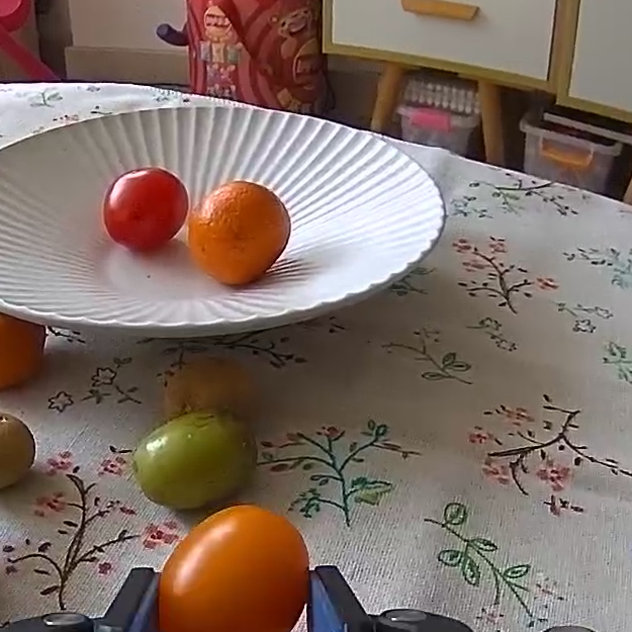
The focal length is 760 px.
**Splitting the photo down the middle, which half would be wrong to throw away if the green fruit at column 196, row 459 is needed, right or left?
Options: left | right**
left

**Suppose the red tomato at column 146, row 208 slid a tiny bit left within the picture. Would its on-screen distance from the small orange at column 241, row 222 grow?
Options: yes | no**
yes

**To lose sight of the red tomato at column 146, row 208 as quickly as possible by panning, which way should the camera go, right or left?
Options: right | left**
right

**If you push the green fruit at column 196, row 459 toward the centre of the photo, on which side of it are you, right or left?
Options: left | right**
left

